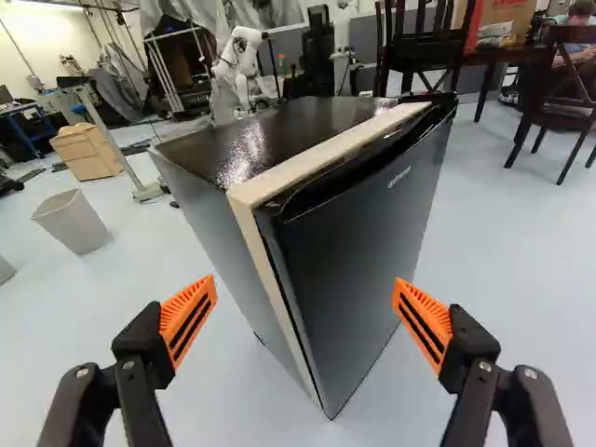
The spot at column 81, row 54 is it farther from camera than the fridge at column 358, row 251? yes
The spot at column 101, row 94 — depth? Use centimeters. 518 cm
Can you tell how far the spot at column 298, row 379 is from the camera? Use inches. 28 in
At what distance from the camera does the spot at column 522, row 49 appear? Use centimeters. 162 cm
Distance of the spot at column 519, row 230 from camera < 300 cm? yes
